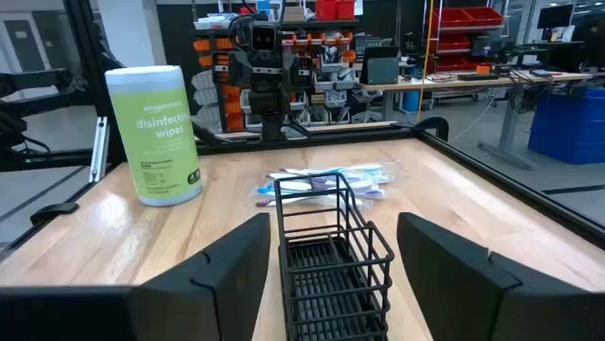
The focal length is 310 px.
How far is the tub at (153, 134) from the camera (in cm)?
46.7
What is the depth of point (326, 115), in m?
2.42
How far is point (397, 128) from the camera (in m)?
0.83
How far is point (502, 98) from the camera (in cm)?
465.1
